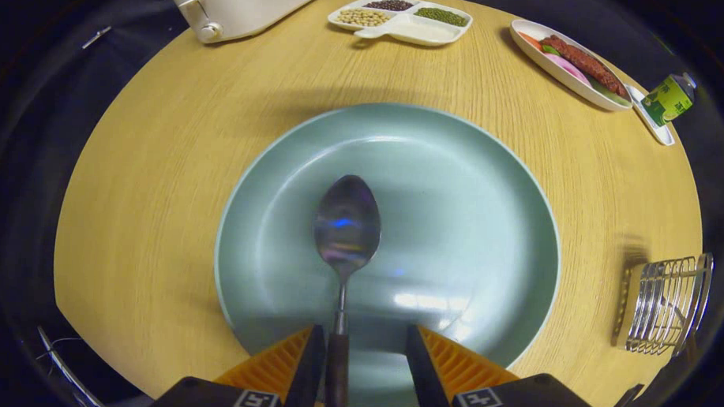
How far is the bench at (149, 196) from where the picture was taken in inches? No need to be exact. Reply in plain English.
The depth is 7 inches.
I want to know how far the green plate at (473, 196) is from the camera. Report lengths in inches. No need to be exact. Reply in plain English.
6 inches, roughly.
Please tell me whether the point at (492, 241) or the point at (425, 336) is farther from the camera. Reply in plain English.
It would be the point at (492, 241).
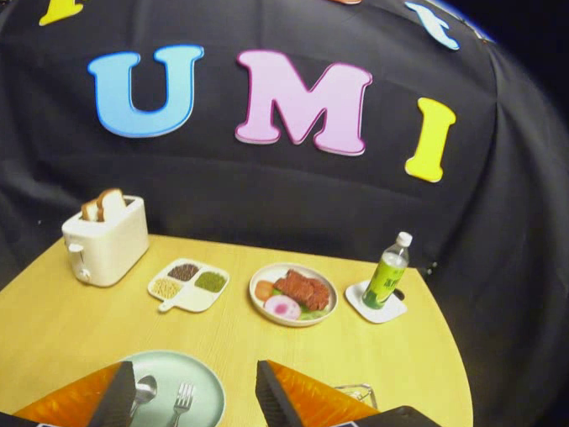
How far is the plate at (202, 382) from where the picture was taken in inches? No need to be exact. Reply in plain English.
The depth is 13 inches.
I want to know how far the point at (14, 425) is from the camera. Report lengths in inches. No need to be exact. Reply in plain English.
1 inch, roughly.
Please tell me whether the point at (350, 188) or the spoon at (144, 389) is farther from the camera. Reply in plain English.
It would be the point at (350, 188).
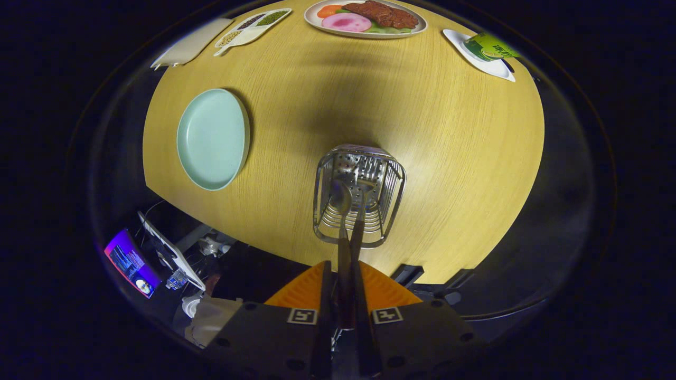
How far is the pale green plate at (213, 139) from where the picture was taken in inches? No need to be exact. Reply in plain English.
The depth is 9 inches.
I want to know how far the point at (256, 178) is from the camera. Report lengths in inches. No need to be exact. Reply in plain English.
10 inches, roughly.
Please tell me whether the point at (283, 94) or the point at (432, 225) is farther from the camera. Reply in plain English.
It would be the point at (432, 225).
